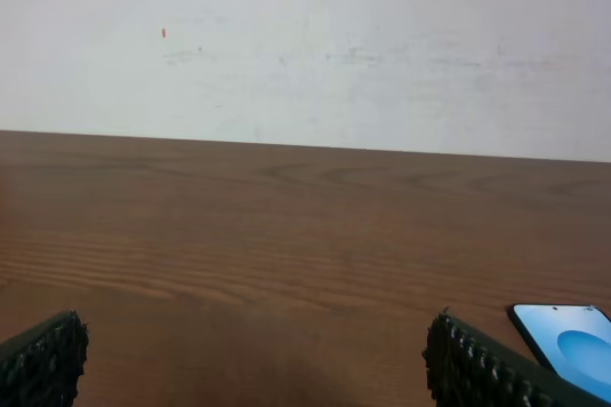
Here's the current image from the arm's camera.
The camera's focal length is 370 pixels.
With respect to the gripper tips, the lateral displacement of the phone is 24.6 cm right.
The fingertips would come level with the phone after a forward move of 14.2 cm.
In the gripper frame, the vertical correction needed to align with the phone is 15.1 cm down.
